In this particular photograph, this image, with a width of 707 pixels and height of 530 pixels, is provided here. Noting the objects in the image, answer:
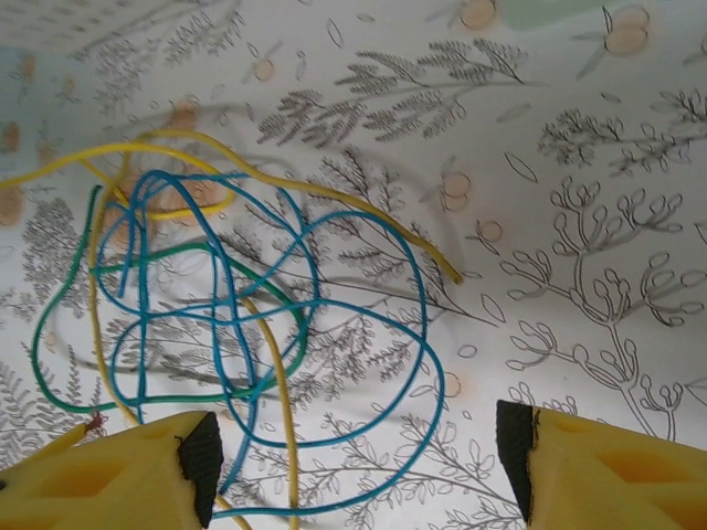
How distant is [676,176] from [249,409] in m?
0.173

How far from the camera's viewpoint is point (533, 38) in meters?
0.141

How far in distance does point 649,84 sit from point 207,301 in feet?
0.599

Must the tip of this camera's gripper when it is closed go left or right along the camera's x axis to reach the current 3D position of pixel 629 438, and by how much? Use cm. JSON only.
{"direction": "right", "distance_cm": 4.6}

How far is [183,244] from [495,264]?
13.8 centimetres

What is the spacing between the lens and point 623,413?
0.421 ft

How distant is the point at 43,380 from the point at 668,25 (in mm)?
320

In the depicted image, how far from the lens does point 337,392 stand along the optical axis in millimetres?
166

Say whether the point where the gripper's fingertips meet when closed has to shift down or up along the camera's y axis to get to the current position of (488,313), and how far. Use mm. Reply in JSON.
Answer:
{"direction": "up", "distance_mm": 19}

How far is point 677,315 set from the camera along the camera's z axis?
0.405ft

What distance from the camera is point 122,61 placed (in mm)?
220

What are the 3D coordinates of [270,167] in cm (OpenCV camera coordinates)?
(-3.6, -4.1, 18.2)

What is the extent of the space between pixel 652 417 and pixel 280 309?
122 mm

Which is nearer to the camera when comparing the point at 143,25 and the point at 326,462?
the point at 326,462

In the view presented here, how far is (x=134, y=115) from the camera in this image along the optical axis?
0.707 feet

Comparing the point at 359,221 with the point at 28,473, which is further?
the point at 359,221

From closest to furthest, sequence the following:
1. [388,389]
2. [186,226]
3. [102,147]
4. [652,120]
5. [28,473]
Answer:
[28,473], [652,120], [388,389], [186,226], [102,147]

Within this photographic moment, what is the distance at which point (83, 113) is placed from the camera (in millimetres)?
231

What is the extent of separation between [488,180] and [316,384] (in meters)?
0.100

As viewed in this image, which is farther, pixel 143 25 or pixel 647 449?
pixel 143 25

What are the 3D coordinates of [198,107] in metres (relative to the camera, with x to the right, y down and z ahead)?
(-0.073, -0.073, 0.198)

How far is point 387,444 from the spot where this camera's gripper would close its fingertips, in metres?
0.072

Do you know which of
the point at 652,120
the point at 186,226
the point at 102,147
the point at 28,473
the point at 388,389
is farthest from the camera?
the point at 102,147

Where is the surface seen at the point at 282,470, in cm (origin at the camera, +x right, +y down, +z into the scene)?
(-3.0, 8.4, 17.5)

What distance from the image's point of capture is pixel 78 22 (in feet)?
0.642

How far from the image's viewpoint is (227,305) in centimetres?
18.7

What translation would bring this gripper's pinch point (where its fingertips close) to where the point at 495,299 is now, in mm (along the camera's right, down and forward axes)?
(45, -24, 51)
